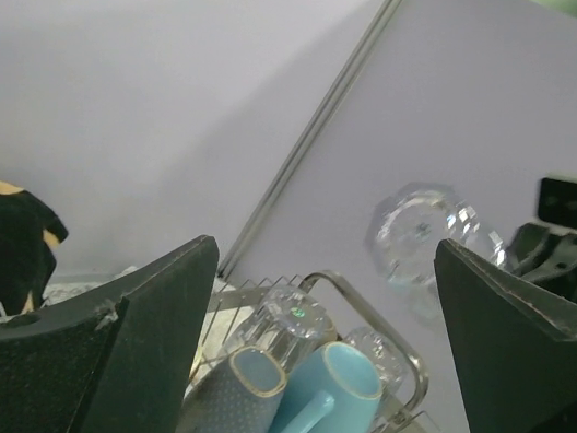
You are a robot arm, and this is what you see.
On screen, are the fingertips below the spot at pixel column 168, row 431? no
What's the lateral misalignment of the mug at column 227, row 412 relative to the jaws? left by 6.6 cm
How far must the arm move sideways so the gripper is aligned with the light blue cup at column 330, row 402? right by 0.3 cm
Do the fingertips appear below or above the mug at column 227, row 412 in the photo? above
